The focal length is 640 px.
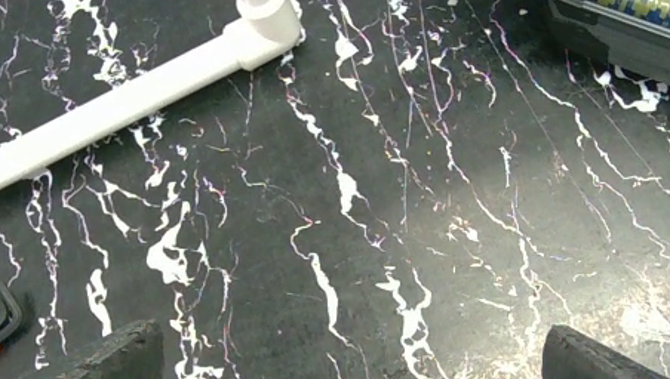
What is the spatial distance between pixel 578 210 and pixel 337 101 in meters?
0.173

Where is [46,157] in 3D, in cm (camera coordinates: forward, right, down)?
(46.3, -20.3, -2.1)

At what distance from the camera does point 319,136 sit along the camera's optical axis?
1.419 feet

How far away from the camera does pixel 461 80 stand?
0.426 meters

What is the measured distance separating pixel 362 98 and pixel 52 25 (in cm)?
27.5

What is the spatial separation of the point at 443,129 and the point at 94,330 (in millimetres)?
259

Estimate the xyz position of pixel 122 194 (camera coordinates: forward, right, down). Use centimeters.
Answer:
(45.1, -14.7, 0.4)

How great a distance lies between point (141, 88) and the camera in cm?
46.0

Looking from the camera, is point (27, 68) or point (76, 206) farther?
point (27, 68)

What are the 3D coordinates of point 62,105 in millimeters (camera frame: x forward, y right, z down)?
(500, -205, -62)

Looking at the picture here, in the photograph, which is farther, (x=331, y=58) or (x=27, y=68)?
(x=27, y=68)

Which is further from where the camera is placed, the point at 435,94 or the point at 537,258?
the point at 435,94

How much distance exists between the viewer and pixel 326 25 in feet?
1.545

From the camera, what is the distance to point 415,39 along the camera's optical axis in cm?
44.8

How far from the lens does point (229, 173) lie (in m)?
0.437

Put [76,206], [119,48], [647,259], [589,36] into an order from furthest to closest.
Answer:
[119,48] > [76,206] > [589,36] > [647,259]

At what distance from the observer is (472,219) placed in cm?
38.1

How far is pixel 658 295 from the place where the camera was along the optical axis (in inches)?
13.26

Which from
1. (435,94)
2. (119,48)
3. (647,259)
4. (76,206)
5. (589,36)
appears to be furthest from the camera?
(119,48)

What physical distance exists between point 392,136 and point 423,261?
88 mm

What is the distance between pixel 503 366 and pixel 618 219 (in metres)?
0.108

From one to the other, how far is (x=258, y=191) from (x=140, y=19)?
19.0 centimetres

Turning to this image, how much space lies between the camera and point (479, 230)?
378 mm
